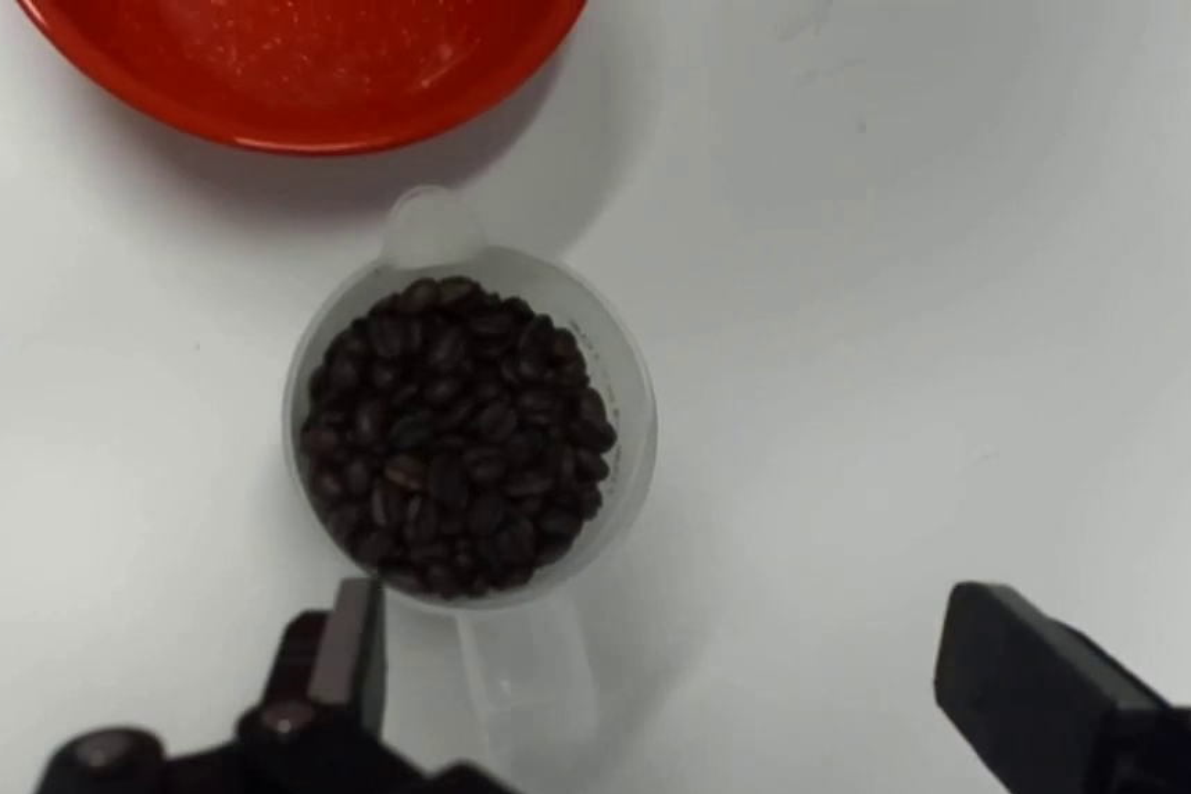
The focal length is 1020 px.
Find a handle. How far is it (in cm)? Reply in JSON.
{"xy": [530, 682], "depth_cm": 30.9}
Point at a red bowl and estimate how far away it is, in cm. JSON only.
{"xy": [315, 78], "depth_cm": 30.6}
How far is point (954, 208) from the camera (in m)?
0.337
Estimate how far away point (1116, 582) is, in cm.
33.8
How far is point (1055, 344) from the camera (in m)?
0.339
